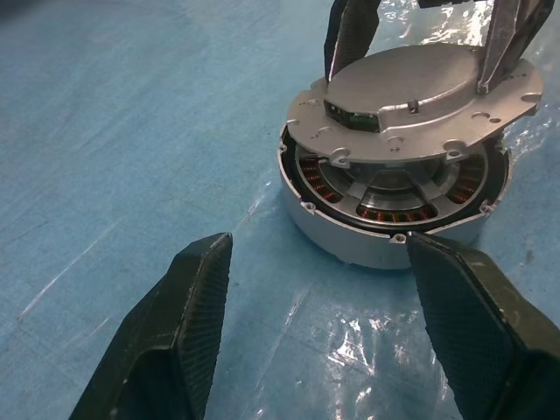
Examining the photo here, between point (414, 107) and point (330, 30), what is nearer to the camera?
point (414, 107)

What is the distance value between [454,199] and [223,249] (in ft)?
0.29

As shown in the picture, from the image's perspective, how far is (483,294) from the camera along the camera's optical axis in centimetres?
6.7

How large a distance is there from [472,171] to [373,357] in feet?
0.26

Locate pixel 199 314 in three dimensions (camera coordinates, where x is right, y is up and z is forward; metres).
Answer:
(-0.017, -0.021, 0.071)

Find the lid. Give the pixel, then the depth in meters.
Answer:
(411, 88), 0.117 meters

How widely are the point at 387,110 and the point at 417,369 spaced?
0.09 metres

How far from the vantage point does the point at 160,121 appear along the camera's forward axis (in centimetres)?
23.2

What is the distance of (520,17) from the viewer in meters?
0.11

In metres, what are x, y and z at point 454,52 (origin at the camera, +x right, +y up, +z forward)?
(0.064, 0.059, 0.125)

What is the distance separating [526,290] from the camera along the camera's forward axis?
0.13m

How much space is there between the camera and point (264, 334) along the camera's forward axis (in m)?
0.14

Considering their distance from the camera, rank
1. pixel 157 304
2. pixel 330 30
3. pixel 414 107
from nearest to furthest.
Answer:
pixel 157 304
pixel 414 107
pixel 330 30

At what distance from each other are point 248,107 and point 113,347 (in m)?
0.19

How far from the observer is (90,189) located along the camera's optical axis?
0.652ft

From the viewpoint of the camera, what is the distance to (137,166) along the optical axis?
20.4cm

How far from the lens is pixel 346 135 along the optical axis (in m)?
0.12

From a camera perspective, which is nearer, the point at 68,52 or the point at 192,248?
the point at 192,248
